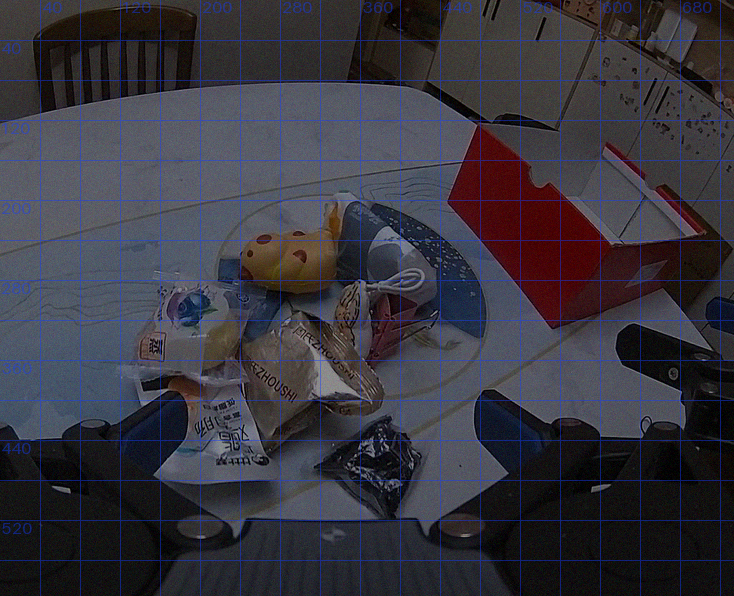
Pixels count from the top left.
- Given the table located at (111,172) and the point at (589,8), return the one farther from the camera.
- The point at (589,8), it's more distant.
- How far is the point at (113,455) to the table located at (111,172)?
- Approximately 44.6 centimetres.
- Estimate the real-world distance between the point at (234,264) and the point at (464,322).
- The distance is about 20.8 centimetres.
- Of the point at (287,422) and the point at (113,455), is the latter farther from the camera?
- No.
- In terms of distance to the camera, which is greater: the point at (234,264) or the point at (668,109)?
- Farther: the point at (668,109)
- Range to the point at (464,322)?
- Roughly 39.3 centimetres from the viewpoint.
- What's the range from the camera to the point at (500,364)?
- The camera is 36.6 centimetres from the point at (500,364).
